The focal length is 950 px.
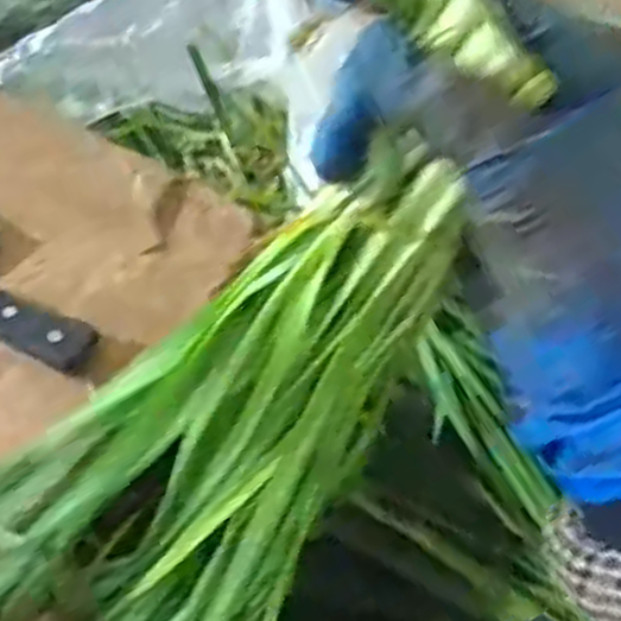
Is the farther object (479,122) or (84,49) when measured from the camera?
(84,49)

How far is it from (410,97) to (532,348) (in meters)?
0.08

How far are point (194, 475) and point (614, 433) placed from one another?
0.15 metres

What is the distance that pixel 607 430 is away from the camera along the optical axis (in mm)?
282

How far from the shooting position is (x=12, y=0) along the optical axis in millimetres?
1341

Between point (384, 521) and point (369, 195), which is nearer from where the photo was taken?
point (369, 195)

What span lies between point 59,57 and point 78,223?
1.008 feet

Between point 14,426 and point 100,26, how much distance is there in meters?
0.48

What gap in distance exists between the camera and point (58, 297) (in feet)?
1.83

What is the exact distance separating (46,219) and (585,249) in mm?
410

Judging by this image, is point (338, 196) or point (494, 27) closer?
point (494, 27)

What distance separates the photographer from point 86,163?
627 mm

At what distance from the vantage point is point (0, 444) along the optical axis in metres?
0.50

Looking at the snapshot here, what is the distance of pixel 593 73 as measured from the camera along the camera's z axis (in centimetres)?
25.6

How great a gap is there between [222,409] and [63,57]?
1.968 ft

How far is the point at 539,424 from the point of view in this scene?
29.9 centimetres

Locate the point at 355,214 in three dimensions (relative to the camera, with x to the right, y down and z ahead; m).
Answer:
(0.013, -0.028, 0.278)

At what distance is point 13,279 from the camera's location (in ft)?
1.83

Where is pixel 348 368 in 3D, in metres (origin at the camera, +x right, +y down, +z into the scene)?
(0.012, 0.018, 0.304)

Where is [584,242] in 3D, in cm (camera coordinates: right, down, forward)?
(7.4, -1.9, 25.9)

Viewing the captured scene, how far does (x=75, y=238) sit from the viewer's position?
585mm

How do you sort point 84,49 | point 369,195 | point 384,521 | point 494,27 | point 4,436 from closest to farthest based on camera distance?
point 494,27, point 369,195, point 4,436, point 384,521, point 84,49

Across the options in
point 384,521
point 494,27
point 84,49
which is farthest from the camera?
point 84,49
